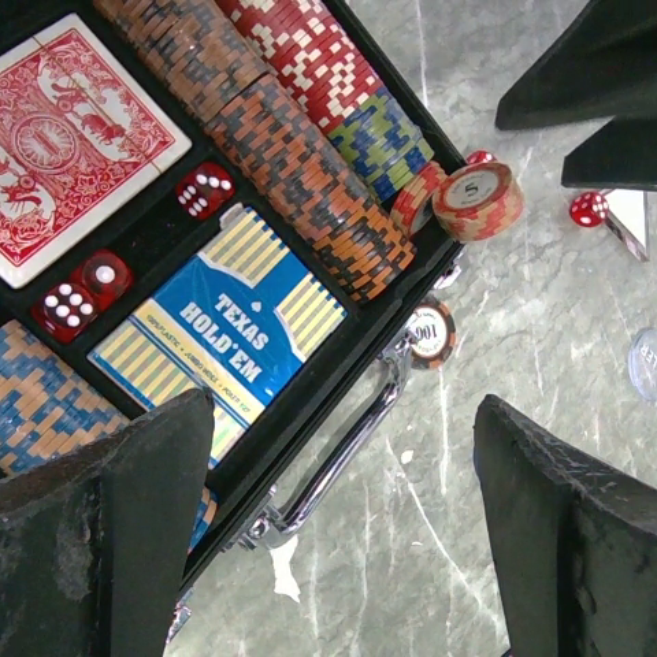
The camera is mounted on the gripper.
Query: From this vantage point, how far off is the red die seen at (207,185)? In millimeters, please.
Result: 245 millimeters
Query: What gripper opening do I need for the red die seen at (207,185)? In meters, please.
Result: 0.023 meters
